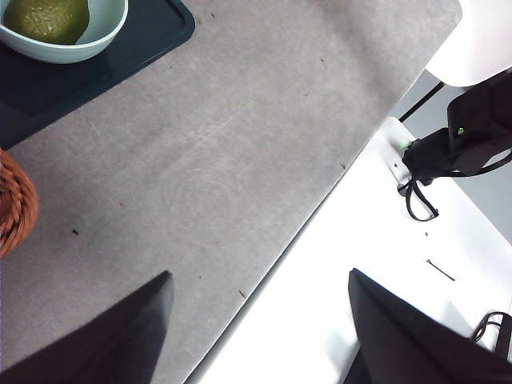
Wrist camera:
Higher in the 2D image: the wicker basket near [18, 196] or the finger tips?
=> the wicker basket near [18, 196]
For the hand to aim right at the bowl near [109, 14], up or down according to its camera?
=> up
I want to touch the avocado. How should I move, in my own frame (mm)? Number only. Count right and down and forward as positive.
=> (-176, -99, 237)
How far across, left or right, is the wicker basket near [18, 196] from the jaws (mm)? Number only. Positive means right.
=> -158
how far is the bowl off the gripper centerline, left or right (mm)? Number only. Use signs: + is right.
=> -146
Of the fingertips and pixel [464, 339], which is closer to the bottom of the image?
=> pixel [464, 339]
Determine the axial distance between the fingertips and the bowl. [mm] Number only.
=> 278
